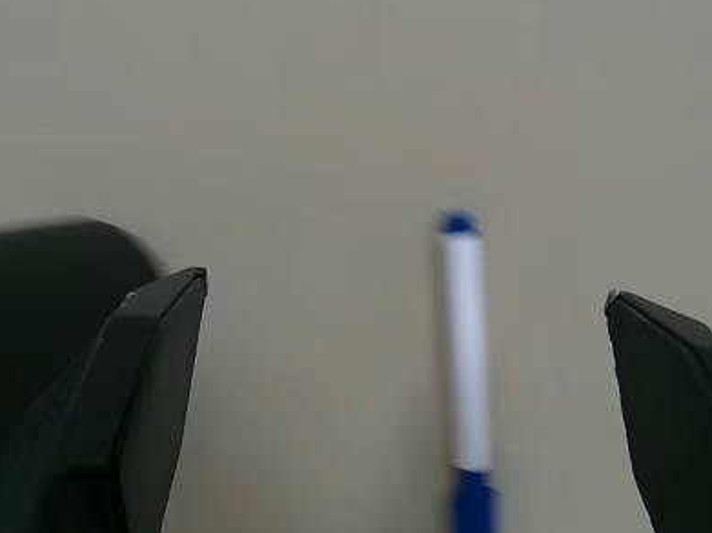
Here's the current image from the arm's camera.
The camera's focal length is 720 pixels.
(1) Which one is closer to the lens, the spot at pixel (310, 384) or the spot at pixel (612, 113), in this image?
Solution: The spot at pixel (612, 113)
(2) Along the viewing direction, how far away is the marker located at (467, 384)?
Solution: 206 mm
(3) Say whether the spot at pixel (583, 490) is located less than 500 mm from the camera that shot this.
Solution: Yes
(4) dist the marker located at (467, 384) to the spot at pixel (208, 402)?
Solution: 85 mm
